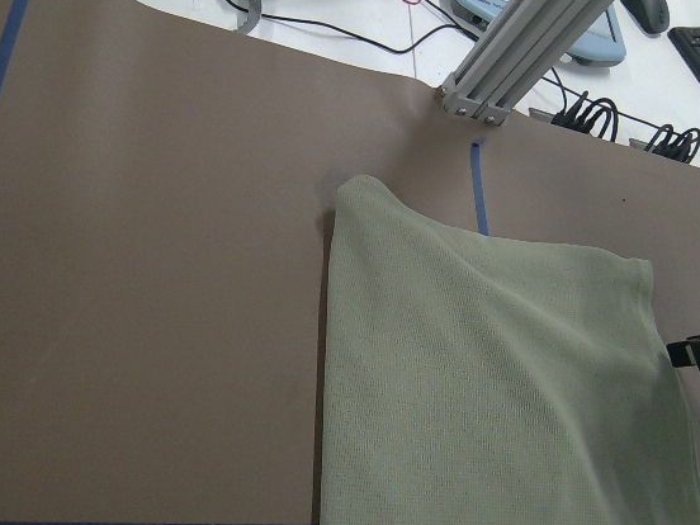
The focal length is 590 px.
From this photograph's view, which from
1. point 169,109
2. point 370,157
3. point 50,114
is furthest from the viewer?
point 370,157

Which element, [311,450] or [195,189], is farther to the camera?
[195,189]

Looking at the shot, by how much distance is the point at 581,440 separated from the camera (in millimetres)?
465

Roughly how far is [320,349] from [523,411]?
16.8 cm

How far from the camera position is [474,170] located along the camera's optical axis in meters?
0.56

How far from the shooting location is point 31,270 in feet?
1.20

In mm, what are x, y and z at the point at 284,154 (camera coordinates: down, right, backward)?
(-88, -53, -481)

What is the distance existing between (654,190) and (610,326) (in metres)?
0.21

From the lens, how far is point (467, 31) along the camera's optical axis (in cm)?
83.1

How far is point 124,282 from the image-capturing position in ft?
1.26

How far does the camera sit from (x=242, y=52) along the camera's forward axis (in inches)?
20.09

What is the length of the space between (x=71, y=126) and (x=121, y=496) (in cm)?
25.5

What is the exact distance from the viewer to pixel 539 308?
51.0 centimetres

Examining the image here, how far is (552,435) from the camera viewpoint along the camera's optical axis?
454mm

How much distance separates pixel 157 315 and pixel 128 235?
6.1 cm

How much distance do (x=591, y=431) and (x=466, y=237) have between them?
0.19 metres

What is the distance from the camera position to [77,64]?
44.3cm

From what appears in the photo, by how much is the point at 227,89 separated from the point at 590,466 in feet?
1.37

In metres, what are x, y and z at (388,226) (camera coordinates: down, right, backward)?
(-0.029, 0.031, -0.480)

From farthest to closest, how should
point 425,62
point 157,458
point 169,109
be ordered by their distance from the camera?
point 425,62, point 169,109, point 157,458

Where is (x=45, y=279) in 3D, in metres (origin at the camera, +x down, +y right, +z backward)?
(0.011, -0.190, -0.366)

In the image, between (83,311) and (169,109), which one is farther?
(169,109)

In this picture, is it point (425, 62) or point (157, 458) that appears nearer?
point (157, 458)
